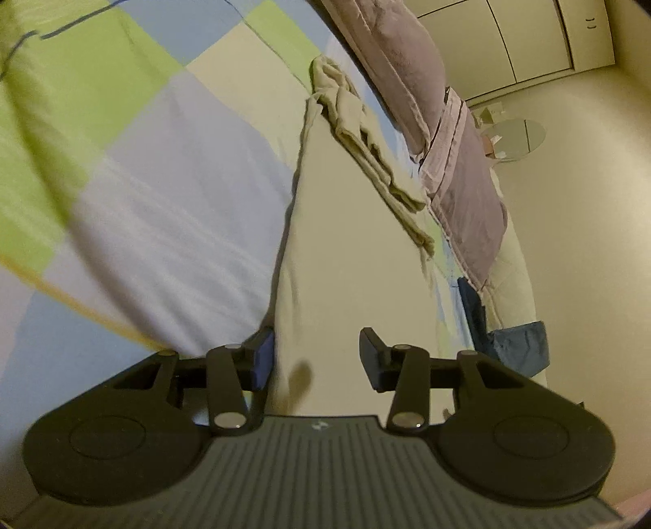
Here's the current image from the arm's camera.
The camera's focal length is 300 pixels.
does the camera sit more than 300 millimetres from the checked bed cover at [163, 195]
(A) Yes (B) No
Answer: B
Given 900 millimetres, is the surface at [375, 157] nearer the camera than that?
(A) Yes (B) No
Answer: A
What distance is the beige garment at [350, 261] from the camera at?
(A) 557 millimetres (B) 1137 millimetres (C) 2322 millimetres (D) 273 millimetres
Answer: D
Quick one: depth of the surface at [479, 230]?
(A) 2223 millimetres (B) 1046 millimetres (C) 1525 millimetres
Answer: B
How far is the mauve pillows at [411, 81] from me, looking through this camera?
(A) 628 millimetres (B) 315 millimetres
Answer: A
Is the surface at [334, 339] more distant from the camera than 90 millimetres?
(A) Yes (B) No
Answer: A
